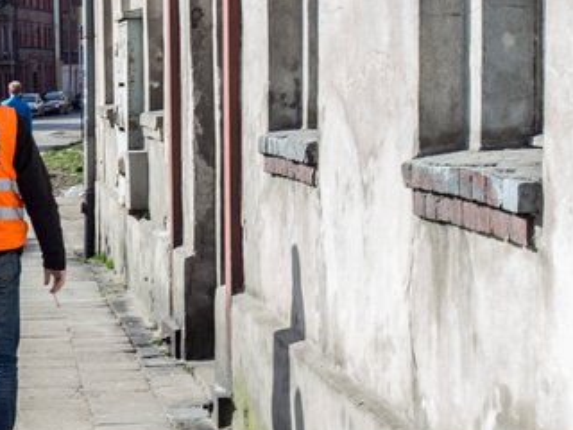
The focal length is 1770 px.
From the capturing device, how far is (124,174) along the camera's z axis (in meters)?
14.7

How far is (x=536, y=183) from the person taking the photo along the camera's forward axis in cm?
423

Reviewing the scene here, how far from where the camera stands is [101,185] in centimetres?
1863

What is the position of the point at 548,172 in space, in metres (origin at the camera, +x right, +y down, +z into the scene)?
(0.60, -0.10, 4.18)

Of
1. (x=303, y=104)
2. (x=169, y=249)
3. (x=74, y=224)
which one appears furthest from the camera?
(x=74, y=224)

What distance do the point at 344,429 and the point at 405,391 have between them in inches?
22.8

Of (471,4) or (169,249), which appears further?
(169,249)

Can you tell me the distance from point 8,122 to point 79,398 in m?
2.61

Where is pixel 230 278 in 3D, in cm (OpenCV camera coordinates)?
(-28, 31, 868)

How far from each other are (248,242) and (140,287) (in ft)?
18.4

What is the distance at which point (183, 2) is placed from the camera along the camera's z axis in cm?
1096

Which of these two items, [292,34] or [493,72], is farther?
[292,34]

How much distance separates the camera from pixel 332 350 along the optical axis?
21.1 ft

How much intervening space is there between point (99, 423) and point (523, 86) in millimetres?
4231

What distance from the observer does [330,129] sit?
6452mm

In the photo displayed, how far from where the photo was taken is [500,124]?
16.9 ft

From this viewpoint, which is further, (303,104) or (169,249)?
(169,249)

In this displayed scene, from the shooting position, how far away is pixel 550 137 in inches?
164

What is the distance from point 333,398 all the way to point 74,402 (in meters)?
3.64

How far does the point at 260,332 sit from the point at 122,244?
8186mm

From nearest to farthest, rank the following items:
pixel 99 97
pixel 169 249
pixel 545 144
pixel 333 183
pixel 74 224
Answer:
pixel 545 144 → pixel 333 183 → pixel 169 249 → pixel 99 97 → pixel 74 224

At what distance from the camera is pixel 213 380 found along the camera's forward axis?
9682 millimetres

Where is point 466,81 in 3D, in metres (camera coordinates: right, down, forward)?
(0.53, -0.39, 5.28)
